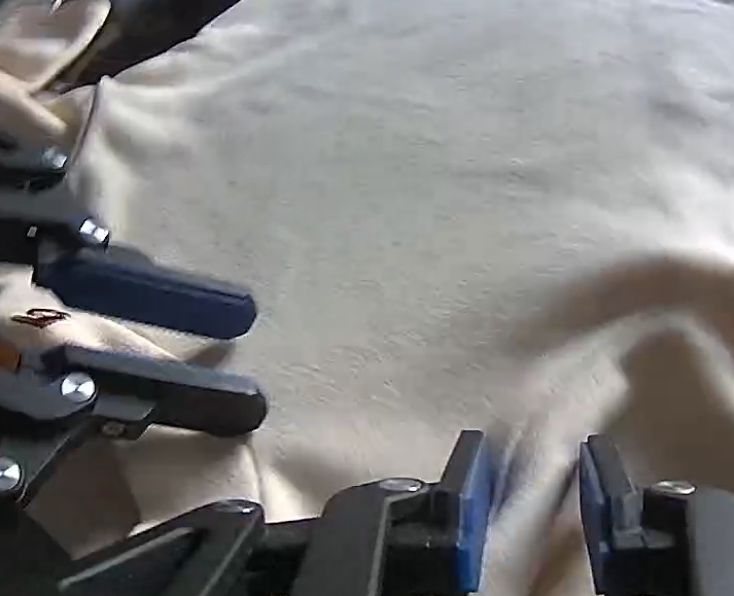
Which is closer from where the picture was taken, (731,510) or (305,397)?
(731,510)

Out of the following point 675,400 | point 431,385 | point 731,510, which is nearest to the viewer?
point 731,510

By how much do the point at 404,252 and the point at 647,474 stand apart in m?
0.097

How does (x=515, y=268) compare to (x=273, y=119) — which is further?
(x=273, y=119)

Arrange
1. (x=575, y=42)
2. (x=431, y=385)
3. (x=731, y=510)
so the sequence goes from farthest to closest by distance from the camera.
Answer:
(x=575, y=42), (x=431, y=385), (x=731, y=510)

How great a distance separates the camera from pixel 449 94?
279 mm

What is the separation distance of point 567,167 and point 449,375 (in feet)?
0.278

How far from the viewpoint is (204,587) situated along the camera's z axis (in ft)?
0.245

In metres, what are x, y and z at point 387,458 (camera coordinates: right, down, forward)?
(0.004, 0.040, 0.187)

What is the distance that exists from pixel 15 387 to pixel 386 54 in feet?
0.693

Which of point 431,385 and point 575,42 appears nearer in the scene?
point 431,385

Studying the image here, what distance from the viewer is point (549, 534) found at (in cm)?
16.5

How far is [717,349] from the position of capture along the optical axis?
181 mm

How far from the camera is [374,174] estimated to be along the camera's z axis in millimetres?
256

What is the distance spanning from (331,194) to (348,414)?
0.085 metres

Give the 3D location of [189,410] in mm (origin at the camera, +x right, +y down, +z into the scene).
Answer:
(-45, 28, 187)

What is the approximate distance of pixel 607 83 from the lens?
26.5 cm

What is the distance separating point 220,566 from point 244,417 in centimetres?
11.3

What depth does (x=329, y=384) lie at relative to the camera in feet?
0.671

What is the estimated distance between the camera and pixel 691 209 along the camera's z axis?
211 millimetres

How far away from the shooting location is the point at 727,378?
0.174 metres

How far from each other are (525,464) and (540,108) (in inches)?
5.52

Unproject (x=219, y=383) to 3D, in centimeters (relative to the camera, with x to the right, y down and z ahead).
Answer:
(-3.7, 2.1, 18.9)
